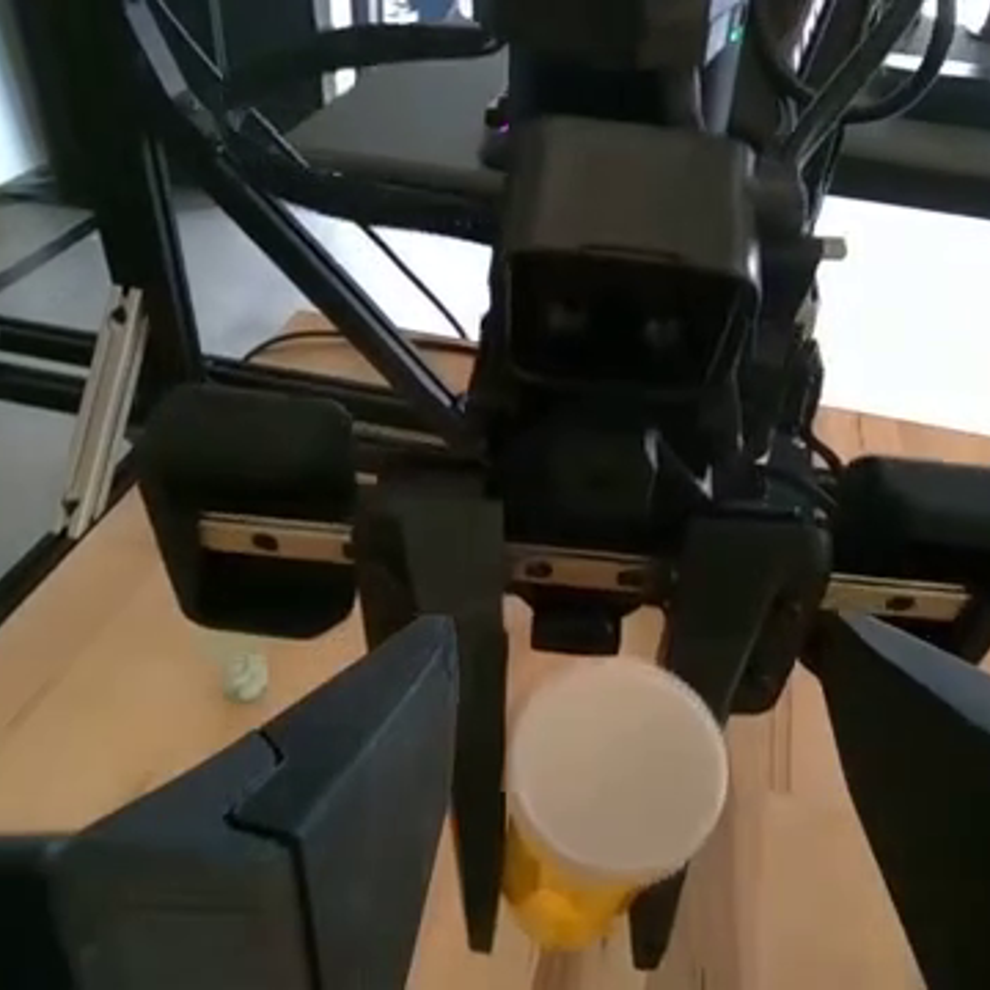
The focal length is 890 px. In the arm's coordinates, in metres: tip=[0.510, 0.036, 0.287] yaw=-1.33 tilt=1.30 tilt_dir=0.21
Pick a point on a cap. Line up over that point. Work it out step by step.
Cap: at (611, 771)
Spot straight below the gripper: (656, 660)
Gap right in the image: about -0.005 m
Gap up in the image: about -0.012 m
Image right, in the arm's axes = (cos(yaw), sin(yaw)) = (cos(-1.33), sin(-1.33)) = (0.238, -0.971)
Image up, in the arm's axes = (-sin(yaw), cos(yaw)) = (0.971, 0.238)
Move = gap right * image right + gap up * image up = -0.005 * (0.238, -0.971) + (-0.012) * (0.971, 0.238) = (-0.013, 0.002) m
Target = tip + move = (0.510, 0.036) + (-0.013, 0.002) = (0.497, 0.038) m
Distance to move = sqrt((-0.013)^2 + 0.002^2) = 0.013 m
Lined up already (within 0.02 m)? 0.013 < 0.02, so yes
